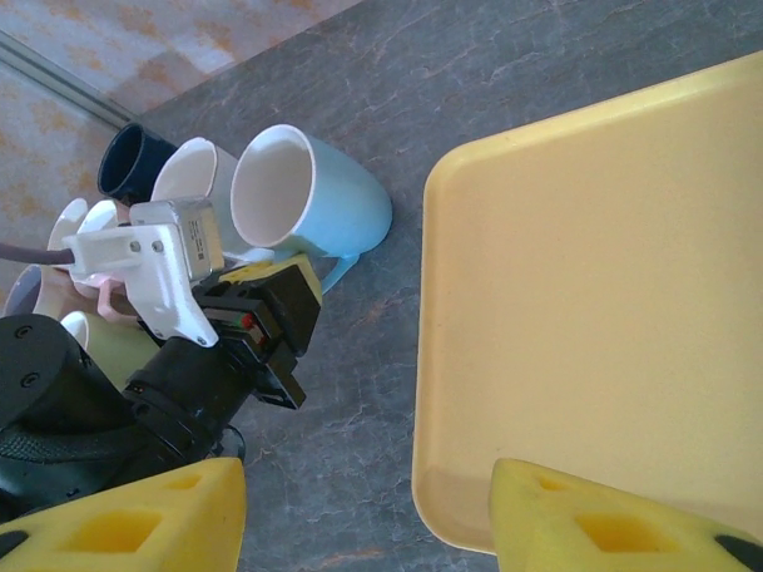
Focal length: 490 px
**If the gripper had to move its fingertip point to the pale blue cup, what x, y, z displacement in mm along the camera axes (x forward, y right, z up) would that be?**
(260, -53, 127)

